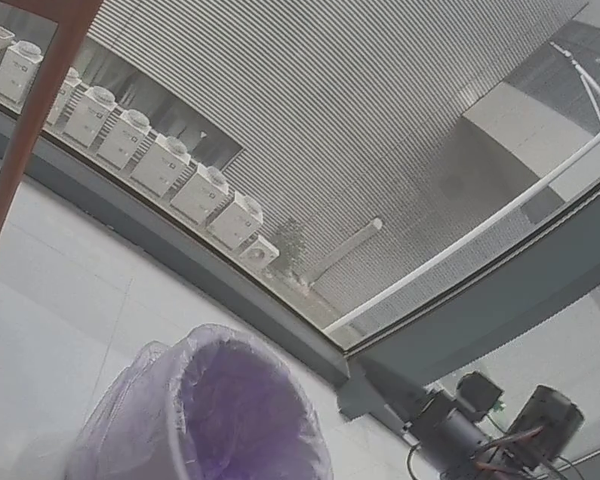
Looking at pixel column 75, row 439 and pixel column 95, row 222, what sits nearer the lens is pixel column 75, row 439.
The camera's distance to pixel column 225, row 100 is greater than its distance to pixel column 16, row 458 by 38.5 cm.
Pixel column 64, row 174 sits 62.9 cm from the camera.
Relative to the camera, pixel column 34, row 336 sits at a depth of 43.9 cm.
